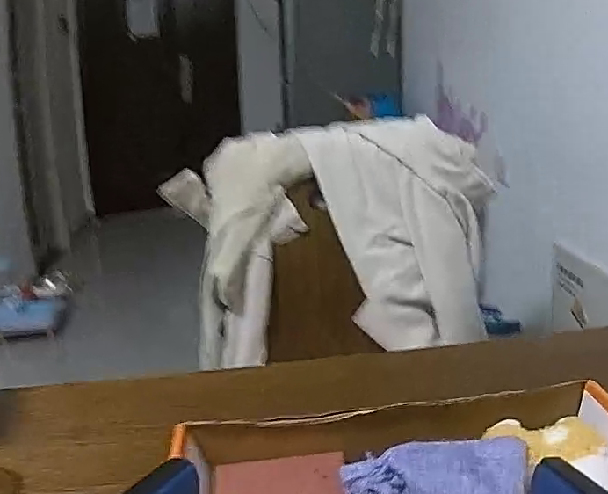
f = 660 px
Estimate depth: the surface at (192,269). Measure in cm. 356.7 centimetres
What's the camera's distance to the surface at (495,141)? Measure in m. 2.040 metres
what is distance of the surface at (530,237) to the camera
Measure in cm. 181.4 centimetres
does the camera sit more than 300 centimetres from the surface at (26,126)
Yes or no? Yes
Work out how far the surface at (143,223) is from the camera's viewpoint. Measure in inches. 181.9 inches
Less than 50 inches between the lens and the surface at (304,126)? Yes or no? No
